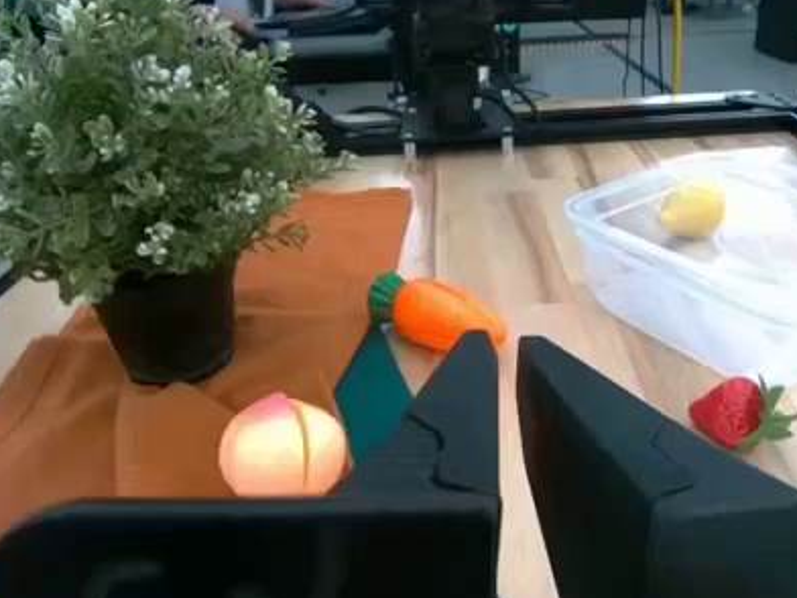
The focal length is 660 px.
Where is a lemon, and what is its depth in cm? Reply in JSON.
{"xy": [692, 210], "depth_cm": 48.7}
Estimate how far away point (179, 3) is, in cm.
29.6
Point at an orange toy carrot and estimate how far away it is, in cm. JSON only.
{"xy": [430, 308], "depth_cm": 38.8}
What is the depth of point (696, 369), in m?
0.37
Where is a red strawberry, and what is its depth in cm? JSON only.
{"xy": [739, 417], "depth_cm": 30.1}
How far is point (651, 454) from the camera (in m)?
0.07
